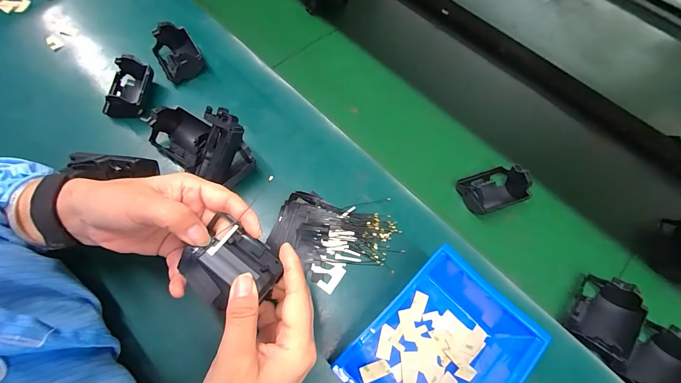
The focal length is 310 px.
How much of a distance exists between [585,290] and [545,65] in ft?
1.116

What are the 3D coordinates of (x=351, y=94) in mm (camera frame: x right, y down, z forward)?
(17, -148, 470)

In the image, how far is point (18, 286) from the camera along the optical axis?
0.218 m

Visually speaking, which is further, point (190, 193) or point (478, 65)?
point (478, 65)

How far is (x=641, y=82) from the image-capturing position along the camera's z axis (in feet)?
1.920

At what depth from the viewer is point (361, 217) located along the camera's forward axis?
0.347 meters

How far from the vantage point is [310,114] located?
407mm

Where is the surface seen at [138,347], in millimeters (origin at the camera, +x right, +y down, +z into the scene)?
(-193, 148, 293)

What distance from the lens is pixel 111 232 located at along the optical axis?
0.234 meters

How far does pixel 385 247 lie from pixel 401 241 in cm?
1.9

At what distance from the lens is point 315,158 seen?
1.263ft

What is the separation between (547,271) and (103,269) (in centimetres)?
48.4

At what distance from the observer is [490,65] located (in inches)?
19.62

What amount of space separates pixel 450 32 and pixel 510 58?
106mm

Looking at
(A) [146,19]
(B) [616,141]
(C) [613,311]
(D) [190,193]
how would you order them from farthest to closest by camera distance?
(A) [146,19], (B) [616,141], (C) [613,311], (D) [190,193]

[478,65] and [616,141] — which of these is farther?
[478,65]

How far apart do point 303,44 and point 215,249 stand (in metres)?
0.382

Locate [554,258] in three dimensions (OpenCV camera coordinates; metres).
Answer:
(0.249, 0.079, 0.359)

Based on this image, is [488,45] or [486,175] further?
[488,45]

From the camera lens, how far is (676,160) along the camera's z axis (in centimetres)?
42.0

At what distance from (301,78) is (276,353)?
39.6 cm

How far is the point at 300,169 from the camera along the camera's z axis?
37.8 cm

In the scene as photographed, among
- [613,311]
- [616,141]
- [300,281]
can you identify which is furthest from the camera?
[616,141]
